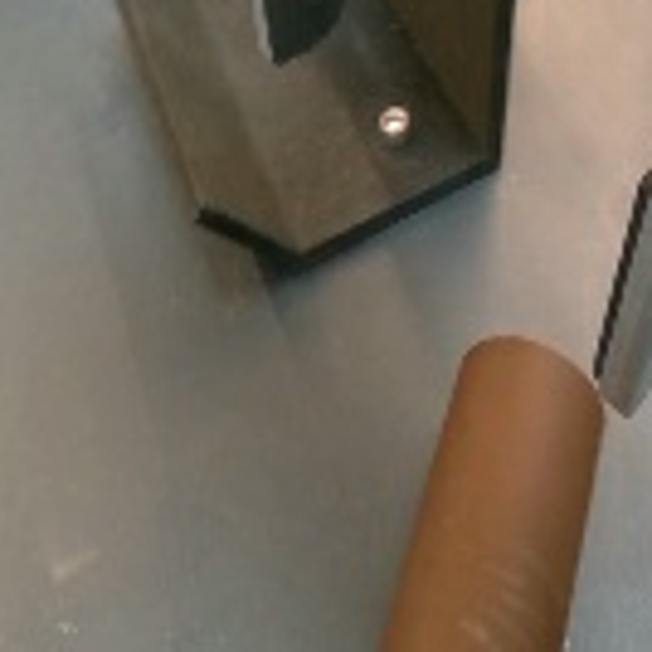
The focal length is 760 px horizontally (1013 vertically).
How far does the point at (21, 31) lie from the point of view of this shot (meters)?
0.324
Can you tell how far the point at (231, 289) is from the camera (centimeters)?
25.4
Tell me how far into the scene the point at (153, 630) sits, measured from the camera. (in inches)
8.1
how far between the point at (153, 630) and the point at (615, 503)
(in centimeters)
12.8
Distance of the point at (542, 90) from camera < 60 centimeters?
yes
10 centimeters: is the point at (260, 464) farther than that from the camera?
yes
